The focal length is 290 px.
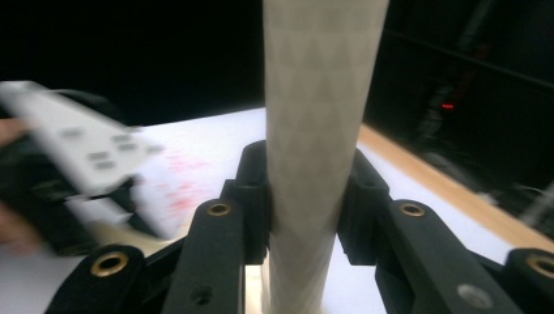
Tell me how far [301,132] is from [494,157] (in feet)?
6.181

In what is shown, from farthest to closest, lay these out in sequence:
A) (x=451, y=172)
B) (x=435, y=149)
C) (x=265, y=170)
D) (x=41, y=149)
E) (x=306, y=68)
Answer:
1. (x=435, y=149)
2. (x=451, y=172)
3. (x=41, y=149)
4. (x=265, y=170)
5. (x=306, y=68)

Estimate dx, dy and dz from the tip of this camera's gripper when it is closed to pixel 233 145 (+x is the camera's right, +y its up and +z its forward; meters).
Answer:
(-0.076, 0.023, 0.329)

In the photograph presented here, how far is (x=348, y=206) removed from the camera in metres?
0.081

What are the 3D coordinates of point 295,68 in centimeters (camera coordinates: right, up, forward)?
(0.4, 1.8, 5.8)

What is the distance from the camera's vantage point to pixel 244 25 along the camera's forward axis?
36.08 inches

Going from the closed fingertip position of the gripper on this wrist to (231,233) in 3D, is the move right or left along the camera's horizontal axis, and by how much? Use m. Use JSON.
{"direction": "left", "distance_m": 0.019}

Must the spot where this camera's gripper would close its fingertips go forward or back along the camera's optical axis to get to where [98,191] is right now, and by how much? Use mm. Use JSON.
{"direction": "forward", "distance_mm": 56}

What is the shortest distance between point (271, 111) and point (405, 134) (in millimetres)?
1774

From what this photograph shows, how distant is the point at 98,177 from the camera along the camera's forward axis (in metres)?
0.169

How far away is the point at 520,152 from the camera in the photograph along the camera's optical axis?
1.412 m

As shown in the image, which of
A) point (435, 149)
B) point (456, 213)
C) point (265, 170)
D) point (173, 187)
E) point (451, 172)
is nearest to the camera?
point (265, 170)

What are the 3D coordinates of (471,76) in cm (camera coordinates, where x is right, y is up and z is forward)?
(112.1, 46.2, 162.5)

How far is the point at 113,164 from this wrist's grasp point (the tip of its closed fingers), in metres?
0.130

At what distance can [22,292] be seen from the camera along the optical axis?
22.7 cm

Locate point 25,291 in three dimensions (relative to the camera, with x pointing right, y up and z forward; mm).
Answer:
(-202, -108, 228)

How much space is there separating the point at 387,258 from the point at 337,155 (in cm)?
2.9

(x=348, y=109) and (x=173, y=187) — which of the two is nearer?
(x=348, y=109)

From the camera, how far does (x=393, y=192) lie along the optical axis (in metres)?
0.404

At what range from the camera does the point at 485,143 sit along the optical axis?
1579 millimetres

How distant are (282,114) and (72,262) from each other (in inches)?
11.16

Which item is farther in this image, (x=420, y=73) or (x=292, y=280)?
(x=420, y=73)

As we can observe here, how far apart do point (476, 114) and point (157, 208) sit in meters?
1.844

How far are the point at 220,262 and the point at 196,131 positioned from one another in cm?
42.8

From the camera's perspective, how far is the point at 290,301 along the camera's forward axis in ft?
0.349

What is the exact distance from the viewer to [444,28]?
57.96 inches
